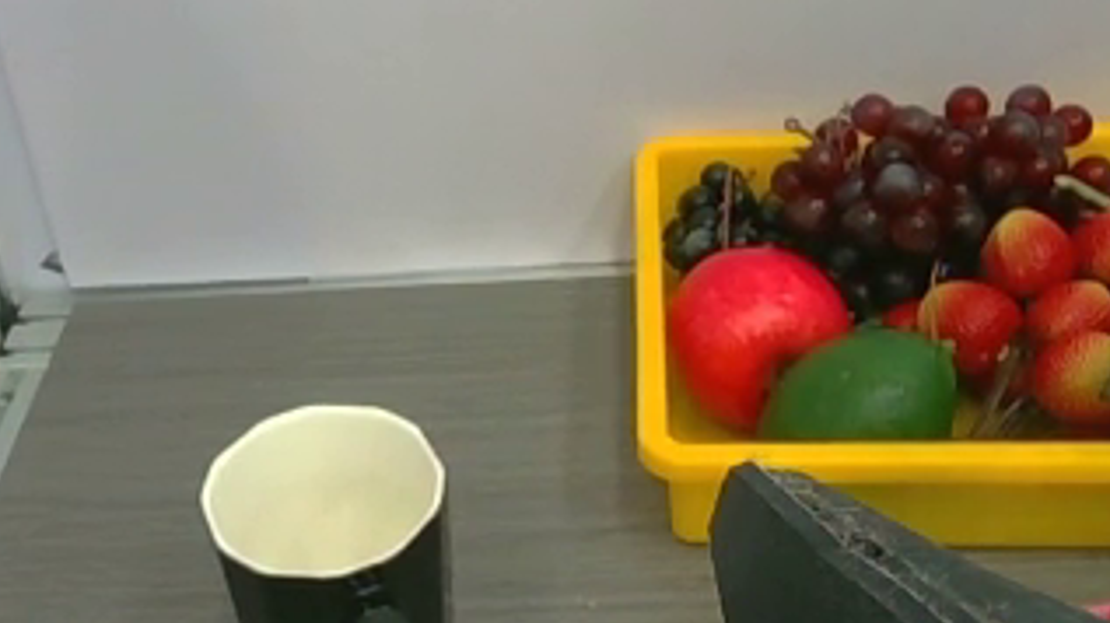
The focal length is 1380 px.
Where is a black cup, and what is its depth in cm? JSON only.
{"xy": [330, 502], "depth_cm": 51.1}
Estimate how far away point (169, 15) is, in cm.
69.6
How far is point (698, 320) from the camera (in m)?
0.60
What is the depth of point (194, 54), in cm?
70.8
